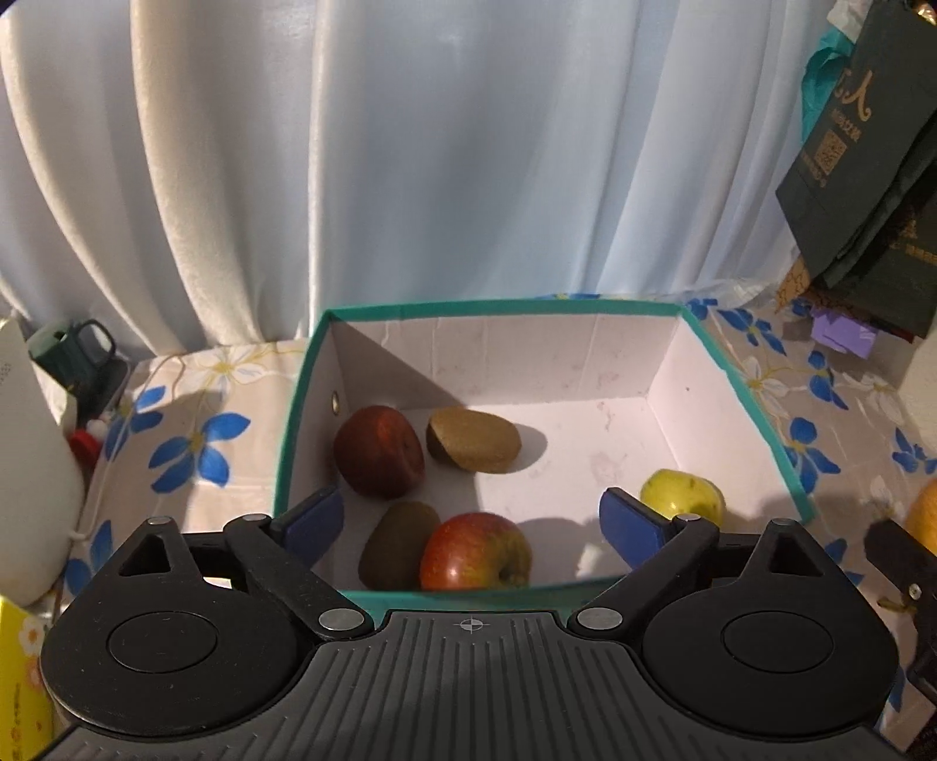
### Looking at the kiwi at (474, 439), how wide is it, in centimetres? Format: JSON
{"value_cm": 4.5}

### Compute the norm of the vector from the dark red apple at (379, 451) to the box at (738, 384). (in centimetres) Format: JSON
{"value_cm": 24.6}

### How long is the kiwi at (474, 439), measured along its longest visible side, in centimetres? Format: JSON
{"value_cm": 7.1}

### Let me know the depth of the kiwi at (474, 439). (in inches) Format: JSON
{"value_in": 12.3}

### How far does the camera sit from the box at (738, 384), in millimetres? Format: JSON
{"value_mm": 261}

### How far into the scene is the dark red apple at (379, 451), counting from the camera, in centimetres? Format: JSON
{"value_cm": 27.4}

